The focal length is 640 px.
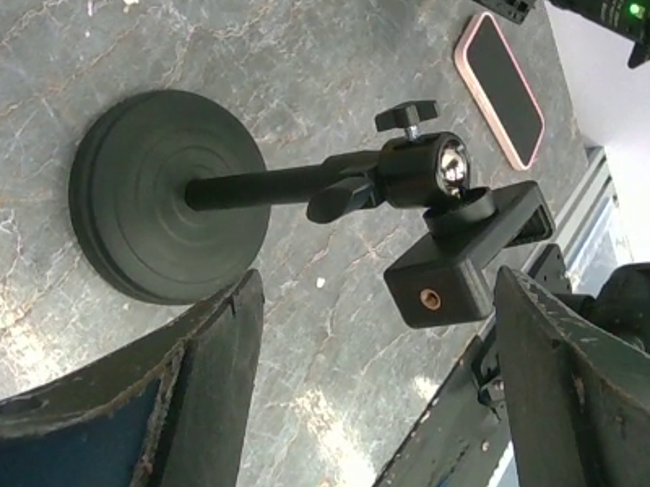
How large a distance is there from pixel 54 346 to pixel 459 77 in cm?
39.6

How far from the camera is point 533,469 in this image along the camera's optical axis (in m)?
0.108

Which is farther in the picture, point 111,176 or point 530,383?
point 111,176

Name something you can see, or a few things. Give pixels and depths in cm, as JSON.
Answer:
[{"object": "phone", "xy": [501, 91], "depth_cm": 59.7}]

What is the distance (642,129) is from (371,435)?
536 mm

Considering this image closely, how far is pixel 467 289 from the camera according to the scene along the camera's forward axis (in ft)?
0.667

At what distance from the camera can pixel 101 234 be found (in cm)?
30.4

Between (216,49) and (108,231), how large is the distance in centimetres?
12.8

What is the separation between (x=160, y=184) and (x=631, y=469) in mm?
286

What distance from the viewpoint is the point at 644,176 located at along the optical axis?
78.2 cm

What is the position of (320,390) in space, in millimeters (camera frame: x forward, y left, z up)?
(424, 2, -95)

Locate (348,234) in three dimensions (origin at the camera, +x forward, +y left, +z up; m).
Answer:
(0.446, -0.017, 0.007)

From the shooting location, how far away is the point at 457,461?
0.531 meters

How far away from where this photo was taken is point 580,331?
9.9cm

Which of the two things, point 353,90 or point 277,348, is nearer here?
point 277,348

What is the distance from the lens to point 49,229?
302 millimetres

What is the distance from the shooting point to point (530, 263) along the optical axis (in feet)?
2.092

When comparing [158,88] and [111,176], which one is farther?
[158,88]
